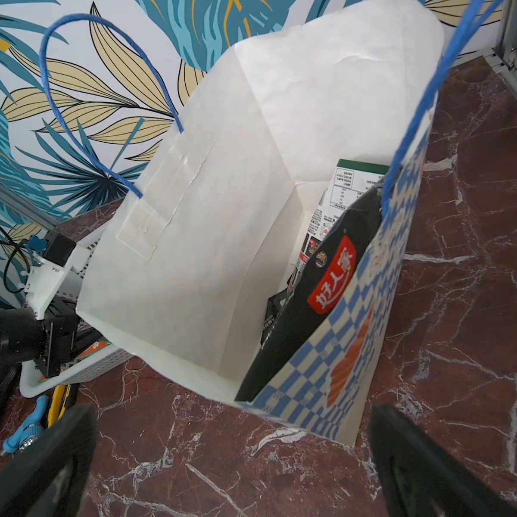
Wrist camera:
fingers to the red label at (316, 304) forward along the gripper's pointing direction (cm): 7
